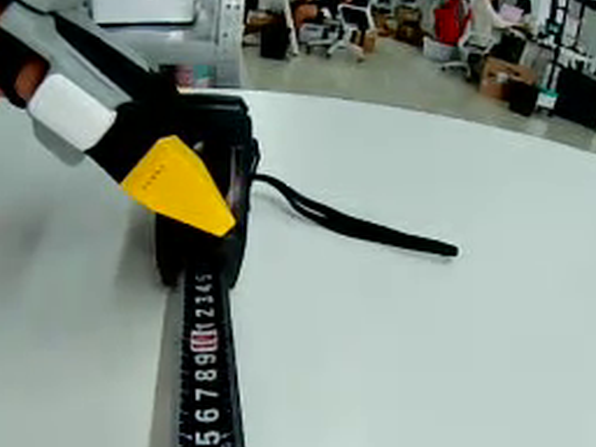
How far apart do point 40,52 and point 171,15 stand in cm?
102.6

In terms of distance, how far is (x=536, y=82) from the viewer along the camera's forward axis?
4.24m

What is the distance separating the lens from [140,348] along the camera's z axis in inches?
8.06

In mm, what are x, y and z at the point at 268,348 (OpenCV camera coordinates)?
(-13, 56, 218)

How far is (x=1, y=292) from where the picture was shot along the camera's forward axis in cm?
21.9

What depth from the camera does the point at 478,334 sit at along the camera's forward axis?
0.829 feet

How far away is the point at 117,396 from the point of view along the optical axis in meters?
0.18

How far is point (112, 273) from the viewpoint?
0.25 metres

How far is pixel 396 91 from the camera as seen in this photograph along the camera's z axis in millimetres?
3722

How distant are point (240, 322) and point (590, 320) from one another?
234mm

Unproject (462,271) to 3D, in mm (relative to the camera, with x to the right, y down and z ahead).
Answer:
(106, 27, 303)

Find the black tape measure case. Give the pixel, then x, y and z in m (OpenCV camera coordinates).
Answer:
(206, 133), at (-0.042, -0.043, 0.228)

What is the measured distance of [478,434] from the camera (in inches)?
7.61

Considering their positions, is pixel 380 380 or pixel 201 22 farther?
pixel 201 22

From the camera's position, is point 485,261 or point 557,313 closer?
point 557,313

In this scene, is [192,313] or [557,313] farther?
[557,313]

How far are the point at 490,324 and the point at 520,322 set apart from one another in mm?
25

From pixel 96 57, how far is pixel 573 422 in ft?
0.97
